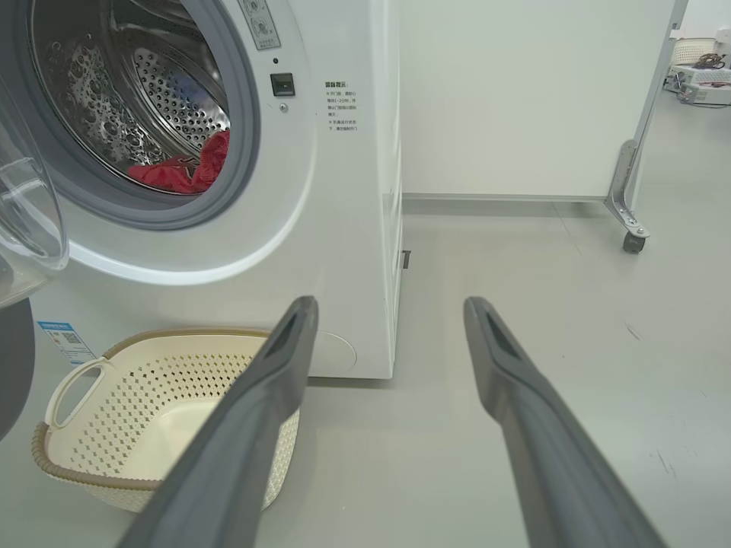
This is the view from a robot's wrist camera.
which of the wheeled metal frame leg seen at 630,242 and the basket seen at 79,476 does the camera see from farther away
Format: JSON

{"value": "wheeled metal frame leg"}

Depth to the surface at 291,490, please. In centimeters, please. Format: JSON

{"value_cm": 47.8}

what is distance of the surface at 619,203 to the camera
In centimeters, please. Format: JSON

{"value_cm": 97.5}

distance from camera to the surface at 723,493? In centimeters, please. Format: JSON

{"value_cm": 41.8}

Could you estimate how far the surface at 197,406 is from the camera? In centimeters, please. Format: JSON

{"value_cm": 59.2}

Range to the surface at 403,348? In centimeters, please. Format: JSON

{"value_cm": 68.4}

